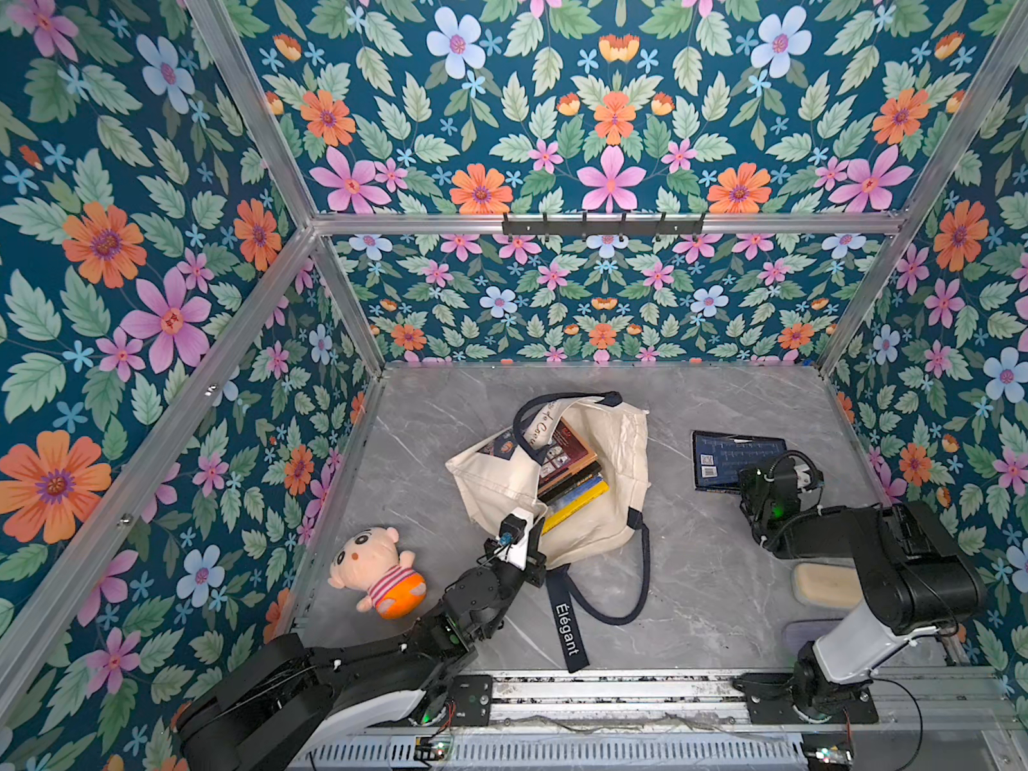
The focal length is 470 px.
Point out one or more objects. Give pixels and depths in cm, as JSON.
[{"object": "purple flat pad", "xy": [795, 633], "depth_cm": 78.7}, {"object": "aluminium front rail", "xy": [921, 717], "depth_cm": 69.3}]
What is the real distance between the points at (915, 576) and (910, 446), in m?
0.60
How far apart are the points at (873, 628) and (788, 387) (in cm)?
74.8
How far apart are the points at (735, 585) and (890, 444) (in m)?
0.49
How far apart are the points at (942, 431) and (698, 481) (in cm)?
46.3
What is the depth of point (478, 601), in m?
0.61
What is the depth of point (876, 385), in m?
1.07
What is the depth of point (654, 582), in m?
0.88
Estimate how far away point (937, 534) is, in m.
0.51
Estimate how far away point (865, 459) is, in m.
1.10
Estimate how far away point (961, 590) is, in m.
0.47
